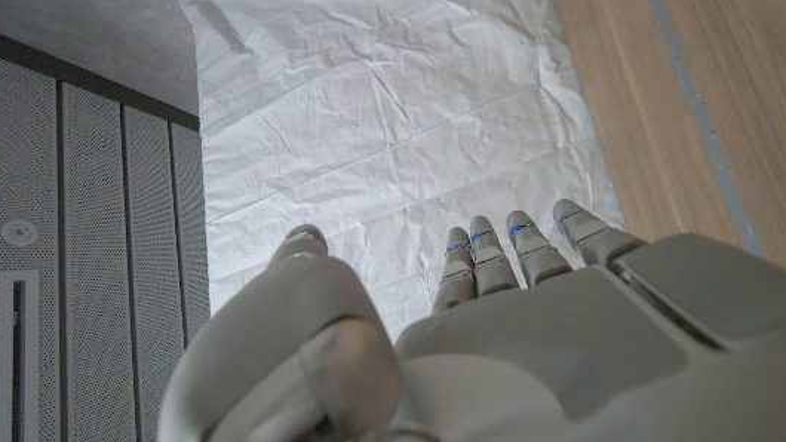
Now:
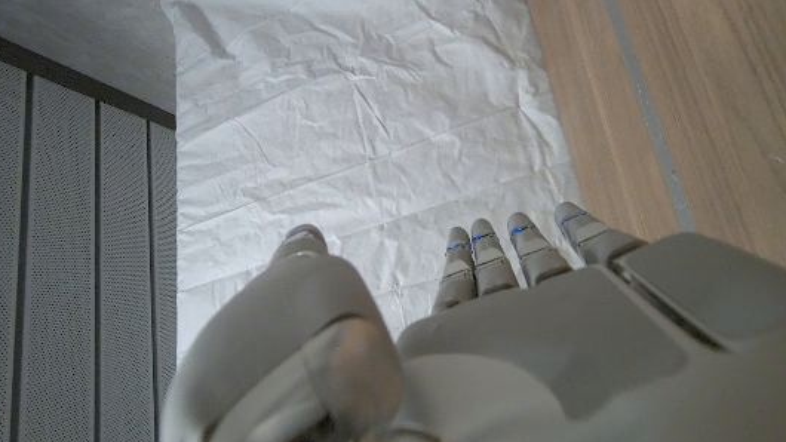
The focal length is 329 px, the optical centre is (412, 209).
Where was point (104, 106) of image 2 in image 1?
[128, 109]
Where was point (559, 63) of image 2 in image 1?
[583, 34]
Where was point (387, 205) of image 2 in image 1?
[410, 189]
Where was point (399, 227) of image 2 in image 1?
[422, 211]
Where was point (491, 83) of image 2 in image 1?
[511, 61]
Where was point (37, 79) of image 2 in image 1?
[66, 85]
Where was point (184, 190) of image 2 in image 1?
[211, 184]
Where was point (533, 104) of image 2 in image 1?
[554, 80]
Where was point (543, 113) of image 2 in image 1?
[566, 89]
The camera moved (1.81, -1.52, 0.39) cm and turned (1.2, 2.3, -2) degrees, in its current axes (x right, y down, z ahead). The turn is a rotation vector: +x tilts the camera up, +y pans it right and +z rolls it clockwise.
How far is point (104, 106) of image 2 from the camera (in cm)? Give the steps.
Match in image 1: (128, 109)
Lens distortion: small, but non-square pixels can throw off triangulation
Estimated depth ≈ 131.2 cm
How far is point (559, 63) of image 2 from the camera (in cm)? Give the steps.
Match in image 1: (583, 34)
Lens distortion: small, but non-square pixels can throw off triangulation
Estimated depth ≈ 50.0 cm
